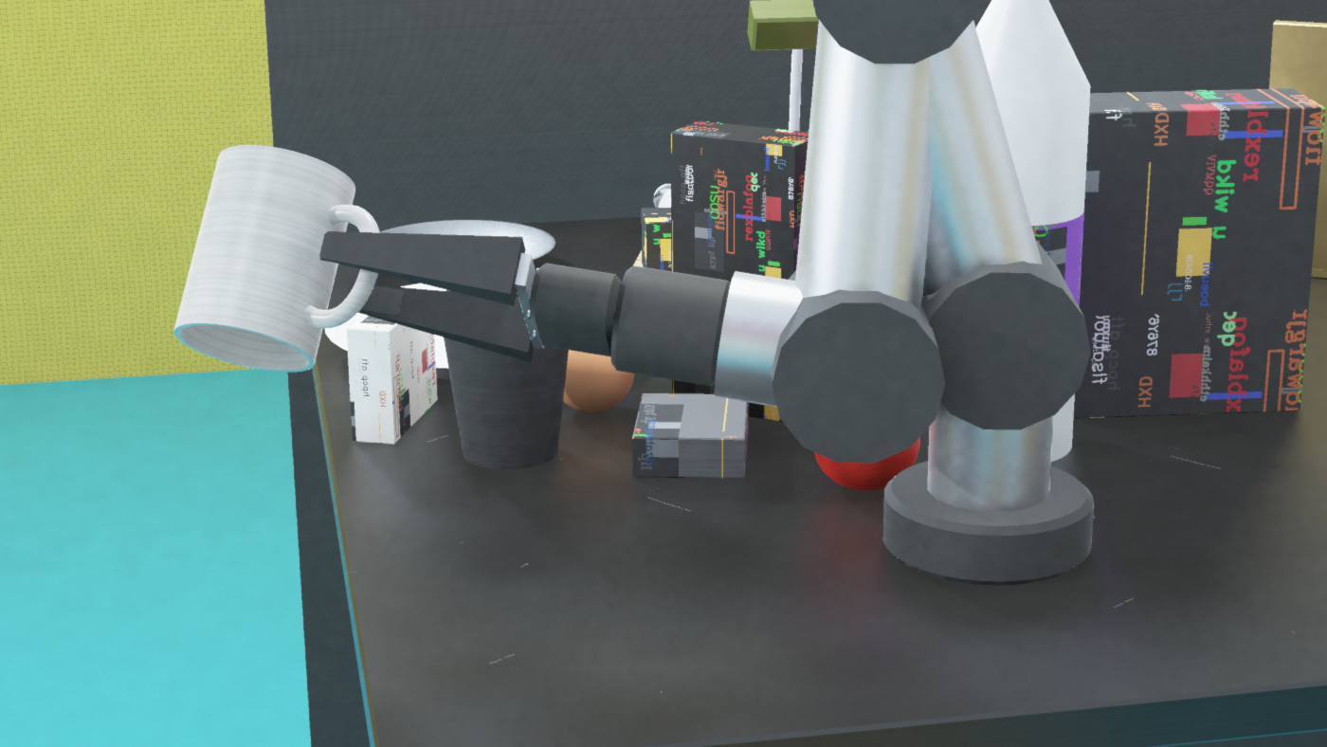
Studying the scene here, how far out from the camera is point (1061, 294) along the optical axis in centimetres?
121.7

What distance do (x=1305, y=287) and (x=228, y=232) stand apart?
0.70m

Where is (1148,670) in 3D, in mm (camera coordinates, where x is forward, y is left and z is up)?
(1161, -244, -150)

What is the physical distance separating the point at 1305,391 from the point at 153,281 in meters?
2.88

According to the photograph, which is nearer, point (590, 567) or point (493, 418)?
point (590, 567)

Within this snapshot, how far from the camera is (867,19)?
117.2cm

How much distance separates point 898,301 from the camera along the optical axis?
1.20 metres

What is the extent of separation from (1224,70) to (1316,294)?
0.53 metres

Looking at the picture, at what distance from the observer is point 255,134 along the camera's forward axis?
405.4 cm

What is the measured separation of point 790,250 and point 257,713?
160.3cm

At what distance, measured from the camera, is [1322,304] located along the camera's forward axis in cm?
176.1

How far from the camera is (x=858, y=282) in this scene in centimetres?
120.4

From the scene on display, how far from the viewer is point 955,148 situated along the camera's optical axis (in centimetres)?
120.8

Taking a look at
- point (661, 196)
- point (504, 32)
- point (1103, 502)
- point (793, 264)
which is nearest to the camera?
point (1103, 502)

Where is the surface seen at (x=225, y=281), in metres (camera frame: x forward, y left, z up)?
(1.230, 0.234, 0.049)

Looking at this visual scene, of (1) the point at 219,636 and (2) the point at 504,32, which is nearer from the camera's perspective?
(2) the point at 504,32

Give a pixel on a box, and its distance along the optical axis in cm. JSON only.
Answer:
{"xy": [690, 436], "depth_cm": 141.6}

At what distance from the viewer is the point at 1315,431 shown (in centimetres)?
149.2
